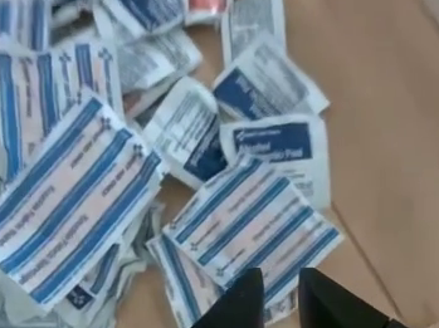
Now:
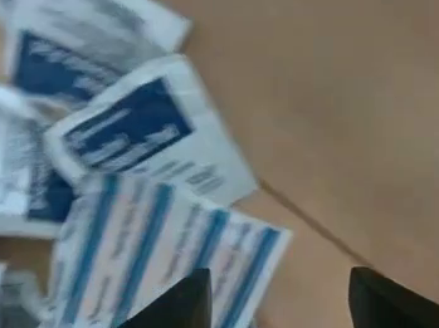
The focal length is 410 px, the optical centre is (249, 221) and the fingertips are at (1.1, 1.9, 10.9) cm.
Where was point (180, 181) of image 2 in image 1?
[292, 182]
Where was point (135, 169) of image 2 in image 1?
[269, 164]
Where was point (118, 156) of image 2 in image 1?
[261, 154]
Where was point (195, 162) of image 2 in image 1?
[304, 175]
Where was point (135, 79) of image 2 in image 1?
[290, 118]
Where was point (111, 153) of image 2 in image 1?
[257, 151]
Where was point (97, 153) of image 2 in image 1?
[249, 147]
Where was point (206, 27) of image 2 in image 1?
[340, 109]
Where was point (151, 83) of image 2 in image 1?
[301, 123]
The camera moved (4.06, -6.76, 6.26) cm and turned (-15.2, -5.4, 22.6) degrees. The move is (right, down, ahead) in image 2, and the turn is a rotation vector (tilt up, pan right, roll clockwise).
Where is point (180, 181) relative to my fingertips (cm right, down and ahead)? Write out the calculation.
Same point in image 1: (292, 182)
Lens distortion: small
With the camera's turn undone = (292, 182) rotated by (15.2, 5.4, -22.6) degrees = (293, 45)
Parallax in y = 45 - 181 = -136 px
Pixels from centre = 45 - 221 = -176 px
Depth = (focal length × move down - pixels from centre × move ahead) / parallax = (410 × (-6.76) - (-176) × 6.26) / (-136) = (-2771.6 - (-1101.76)) / (-136) = -1669.84 / (-136) = 12.3 cm
Right of the camera = (x - centre x) × depth / focal length = (180 - 249) × 12.3 / 410 = -2.1 cm
Down from the camera = (y - centre y) × depth / focal length = (181 - 221) × 12.3 / 410 = -1.2 cm
From the fingertips = (right, down, depth) - fingertips = (-2.1, -1.2, 12.3) - (1.1, 1.9, 10.9) = (-3.2, -3.1, 1.4) cm
Would the fingertips close on that exact spot? no
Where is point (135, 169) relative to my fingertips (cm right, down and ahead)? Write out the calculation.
Same point in image 1: (269, 164)
Lens distortion: small
With the camera's turn undone = (269, 164) rotated by (15.2, 5.4, -22.6) degrees = (262, 36)
Parallax in y = 36 - 169 = -133 px
Pixels from centre = 36 - 221 = -185 px
Depth = (focal length × move down - pixels from centre × move ahead) / parallax = (410 × (-6.76) - (-185) × 6.26) / (-133) = (-2771.6 - (-1158.1)) / (-133) = -1613.5 / (-133) = 12.1 cm
Right of the camera = (x - centre x) × depth / focal length = (135 - 249) × 12.1 / 410 = -3.4 cm
Down from the camera = (y - centre y) × depth / focal length = (169 - 221) × 12.1 / 410 = -1.5 cm
From the fingertips = (right, down, depth) - fingertips = (-3.4, -1.5, 12.1) - (1.1, 1.9, 10.9) = (-4.5, -3.4, 1.2) cm
Would the fingertips close on that exact spot? no
